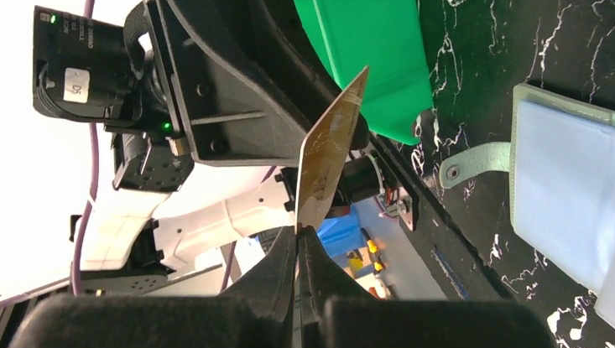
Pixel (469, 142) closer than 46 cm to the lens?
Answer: Yes
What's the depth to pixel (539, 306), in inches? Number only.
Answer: 10.3
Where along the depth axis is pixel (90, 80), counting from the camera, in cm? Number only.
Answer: 22.8
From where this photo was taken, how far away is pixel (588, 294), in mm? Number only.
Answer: 209
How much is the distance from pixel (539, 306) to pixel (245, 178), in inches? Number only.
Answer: 26.6
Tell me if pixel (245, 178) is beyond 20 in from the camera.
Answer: Yes
